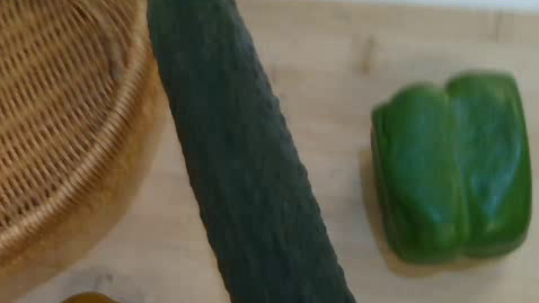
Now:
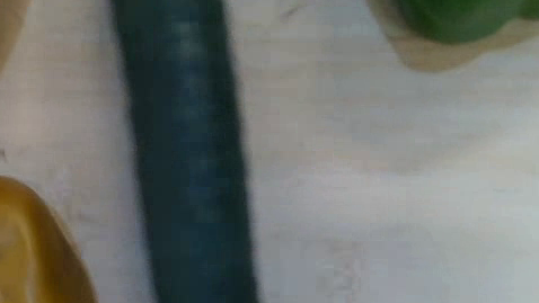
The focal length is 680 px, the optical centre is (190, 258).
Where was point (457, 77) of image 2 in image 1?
[423, 284]
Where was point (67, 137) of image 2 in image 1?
[156, 275]
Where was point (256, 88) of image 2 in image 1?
hidden
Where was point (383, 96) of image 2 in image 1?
[373, 287]
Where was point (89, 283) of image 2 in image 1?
out of view
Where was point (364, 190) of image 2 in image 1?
out of view
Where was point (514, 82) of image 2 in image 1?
[460, 295]
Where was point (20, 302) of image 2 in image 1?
out of view
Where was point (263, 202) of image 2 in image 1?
out of view
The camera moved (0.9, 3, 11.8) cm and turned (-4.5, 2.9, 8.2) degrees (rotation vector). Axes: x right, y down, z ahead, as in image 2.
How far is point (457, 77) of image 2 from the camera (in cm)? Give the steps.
In image 1: (423, 284)
Lens distortion: small
With the camera's turn undone = (423, 284) rotated by (4.5, -2.9, -8.2) degrees = (383, 200)
Disparity in y = 200 - 77 = 123 px
Pixels from centre = 200 - 258 = -58 px
Depth = (focal length × move down - pixels from centre × move ahead) / disparity = (680 × 3 - (-58) × 11.8) / 123 = (2040 - (-684.4)) / 123 = 2724.4 / 123 = 22.1 cm
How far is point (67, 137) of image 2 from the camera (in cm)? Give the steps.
In image 1: (156, 275)
Lens distortion: small
With the camera's turn undone = (156, 275) rotated by (4.5, -2.9, -8.2) degrees = (120, 229)
Disparity in y = 229 - 137 = 92 px
Pixels from centre = 229 - 258 = -29 px
Depth = (focal length × move down - pixels from centre × move ahead) / disparity = (680 × 3 - (-29) × 11.8) / 92 = (2040 - (-342.2)) / 92 = 2382.2 / 92 = 25.9 cm
